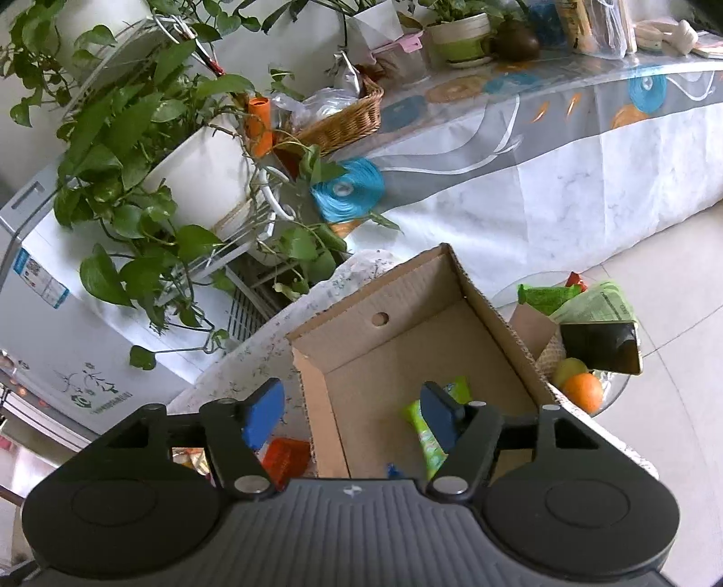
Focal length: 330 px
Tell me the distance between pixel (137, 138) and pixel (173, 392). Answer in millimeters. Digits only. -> 449
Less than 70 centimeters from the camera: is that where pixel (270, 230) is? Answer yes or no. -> yes
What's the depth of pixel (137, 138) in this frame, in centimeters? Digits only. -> 27.1
